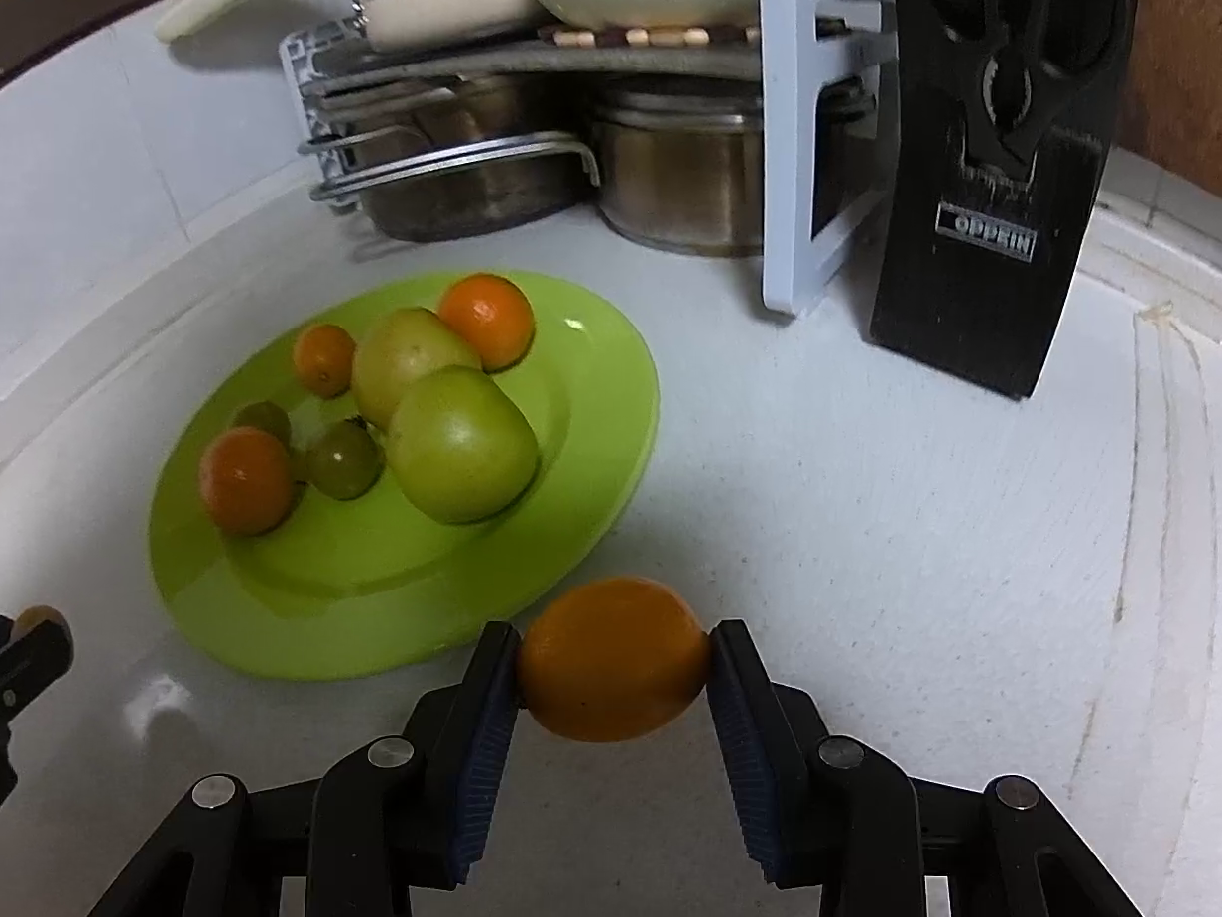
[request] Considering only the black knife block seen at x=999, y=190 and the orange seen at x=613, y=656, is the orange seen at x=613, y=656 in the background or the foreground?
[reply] the foreground
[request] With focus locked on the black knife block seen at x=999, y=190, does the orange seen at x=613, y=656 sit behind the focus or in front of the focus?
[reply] in front of the focus
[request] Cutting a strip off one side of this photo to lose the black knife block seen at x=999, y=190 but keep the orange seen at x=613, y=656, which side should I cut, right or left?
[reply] right
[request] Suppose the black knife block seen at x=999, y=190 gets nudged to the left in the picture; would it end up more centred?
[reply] yes
